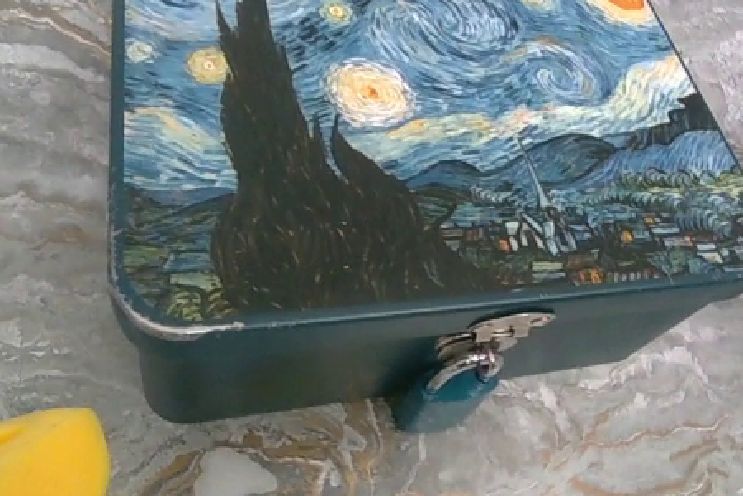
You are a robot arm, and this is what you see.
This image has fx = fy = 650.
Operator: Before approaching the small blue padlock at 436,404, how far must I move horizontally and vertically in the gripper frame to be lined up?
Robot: Right by 0.3 cm; down by 5.6 cm.
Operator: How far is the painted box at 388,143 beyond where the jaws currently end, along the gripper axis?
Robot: Roughly 8.1 cm.
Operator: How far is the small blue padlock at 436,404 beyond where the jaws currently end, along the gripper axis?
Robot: Roughly 6.9 cm.
